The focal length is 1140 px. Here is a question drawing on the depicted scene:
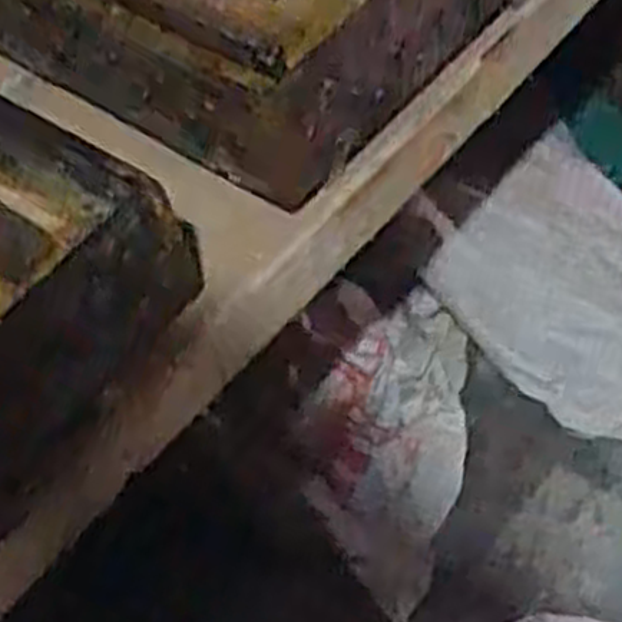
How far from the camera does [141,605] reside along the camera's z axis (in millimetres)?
1526

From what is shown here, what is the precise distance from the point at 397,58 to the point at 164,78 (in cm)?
22.0

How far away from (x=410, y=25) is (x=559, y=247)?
808 mm

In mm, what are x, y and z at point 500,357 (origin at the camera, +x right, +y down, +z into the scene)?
(296, 73, 1776)

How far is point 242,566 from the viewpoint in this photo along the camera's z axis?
157.8 centimetres

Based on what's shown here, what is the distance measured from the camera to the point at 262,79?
3.349ft

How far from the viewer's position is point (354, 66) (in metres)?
1.084

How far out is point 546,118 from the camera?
2.027 meters

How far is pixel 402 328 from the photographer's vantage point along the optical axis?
1.758 m

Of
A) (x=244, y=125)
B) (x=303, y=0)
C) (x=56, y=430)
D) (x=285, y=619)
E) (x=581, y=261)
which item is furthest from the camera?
(x=581, y=261)

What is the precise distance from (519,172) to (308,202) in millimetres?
869

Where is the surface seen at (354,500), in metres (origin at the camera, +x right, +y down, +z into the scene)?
(0.064, 0.276, 1.658)

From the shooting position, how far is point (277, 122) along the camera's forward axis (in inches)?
38.43

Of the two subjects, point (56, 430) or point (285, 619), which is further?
point (285, 619)

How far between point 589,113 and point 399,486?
0.805 meters

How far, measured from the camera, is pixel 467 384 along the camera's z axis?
1.767m

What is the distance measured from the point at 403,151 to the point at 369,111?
0.054 m

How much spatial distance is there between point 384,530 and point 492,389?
0.286 meters

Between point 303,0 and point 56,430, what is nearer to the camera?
point 56,430

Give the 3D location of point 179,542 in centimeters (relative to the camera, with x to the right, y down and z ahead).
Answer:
(-18.0, 31.8, 157.1)

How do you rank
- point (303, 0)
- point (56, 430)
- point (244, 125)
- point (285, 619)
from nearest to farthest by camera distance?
point (56, 430)
point (244, 125)
point (303, 0)
point (285, 619)

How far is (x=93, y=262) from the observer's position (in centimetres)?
89.9

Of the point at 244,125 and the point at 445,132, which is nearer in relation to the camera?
the point at 244,125
